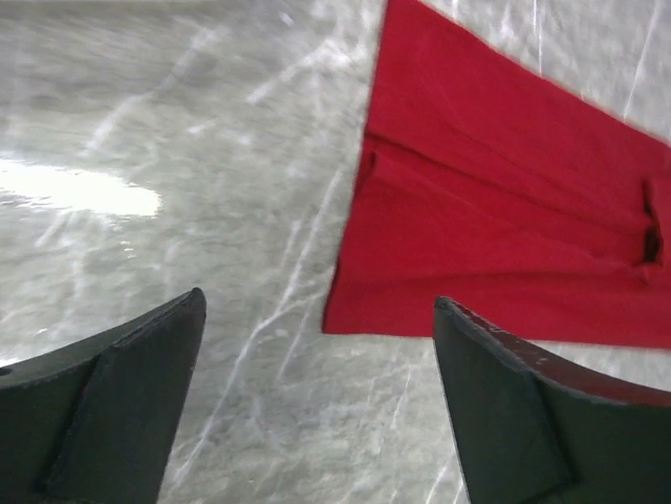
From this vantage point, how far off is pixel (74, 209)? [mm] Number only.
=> 227
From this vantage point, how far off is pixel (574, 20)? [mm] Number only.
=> 414
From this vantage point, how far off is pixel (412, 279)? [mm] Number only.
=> 317
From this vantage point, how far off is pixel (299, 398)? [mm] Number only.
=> 285
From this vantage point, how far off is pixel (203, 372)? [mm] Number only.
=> 257
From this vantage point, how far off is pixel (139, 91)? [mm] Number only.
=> 241
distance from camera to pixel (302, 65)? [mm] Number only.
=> 285
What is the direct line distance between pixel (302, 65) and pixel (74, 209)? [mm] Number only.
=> 173
